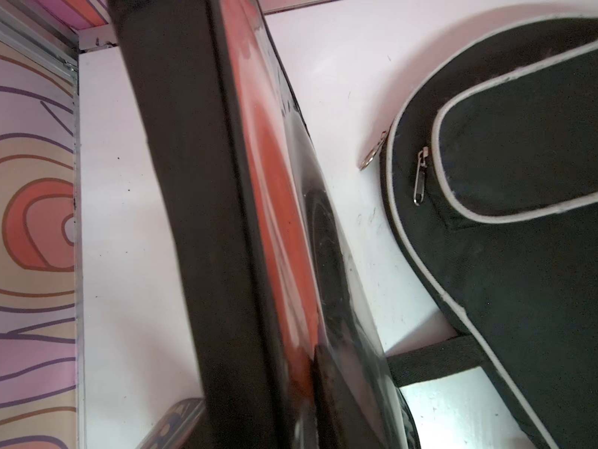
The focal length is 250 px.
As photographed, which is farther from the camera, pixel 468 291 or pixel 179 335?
pixel 179 335

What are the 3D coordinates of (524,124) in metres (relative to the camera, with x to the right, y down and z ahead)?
(0.135, -0.057, 0.163)

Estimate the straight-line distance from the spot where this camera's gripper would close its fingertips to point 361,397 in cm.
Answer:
7.5

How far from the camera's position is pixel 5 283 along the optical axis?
0.211m

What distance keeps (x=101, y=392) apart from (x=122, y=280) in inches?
3.94

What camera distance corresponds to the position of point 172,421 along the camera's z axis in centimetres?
19.3

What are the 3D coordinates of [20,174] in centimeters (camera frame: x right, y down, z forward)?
(-27.6, -4.6, 22.4)

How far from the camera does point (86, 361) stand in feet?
0.735

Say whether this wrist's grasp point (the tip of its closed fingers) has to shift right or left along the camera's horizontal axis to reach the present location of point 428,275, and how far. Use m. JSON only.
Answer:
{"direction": "right", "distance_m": 0.096}

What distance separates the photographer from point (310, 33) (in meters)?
0.218

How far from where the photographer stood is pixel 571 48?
16.5 cm

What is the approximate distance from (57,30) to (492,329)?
1.506 ft

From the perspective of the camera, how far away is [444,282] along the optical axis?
0.180m

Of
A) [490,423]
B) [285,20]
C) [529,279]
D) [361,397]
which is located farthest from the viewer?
[285,20]

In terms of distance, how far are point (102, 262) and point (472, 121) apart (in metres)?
0.318

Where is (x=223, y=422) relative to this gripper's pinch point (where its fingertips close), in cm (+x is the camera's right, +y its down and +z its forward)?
(-1.0, -0.6, -3.8)

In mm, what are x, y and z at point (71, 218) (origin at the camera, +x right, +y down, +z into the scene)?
(-270, -6, 275)

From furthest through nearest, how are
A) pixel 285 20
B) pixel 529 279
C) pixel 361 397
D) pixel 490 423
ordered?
pixel 285 20, pixel 490 423, pixel 529 279, pixel 361 397

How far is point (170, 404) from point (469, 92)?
1.054 feet

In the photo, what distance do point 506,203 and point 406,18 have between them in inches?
6.28

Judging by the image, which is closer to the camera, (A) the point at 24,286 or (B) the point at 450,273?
(B) the point at 450,273

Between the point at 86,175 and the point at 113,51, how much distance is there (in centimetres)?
12.0

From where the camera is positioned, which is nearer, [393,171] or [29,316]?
[393,171]

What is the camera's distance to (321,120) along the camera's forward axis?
0.213 m

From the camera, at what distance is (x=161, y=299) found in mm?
220

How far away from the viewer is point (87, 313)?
0.225 metres

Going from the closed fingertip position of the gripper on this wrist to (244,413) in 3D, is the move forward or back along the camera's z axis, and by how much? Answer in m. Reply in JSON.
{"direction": "back", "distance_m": 0.037}
